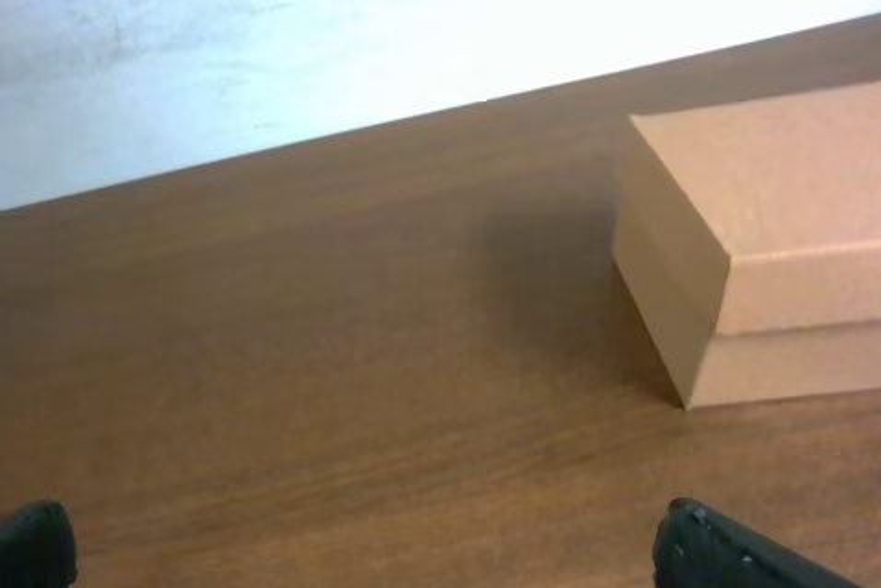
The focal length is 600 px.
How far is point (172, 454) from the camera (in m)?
0.346
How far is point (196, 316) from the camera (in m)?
0.436
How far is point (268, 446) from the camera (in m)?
0.339
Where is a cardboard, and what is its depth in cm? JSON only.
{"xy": [787, 233], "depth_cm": 24.7}
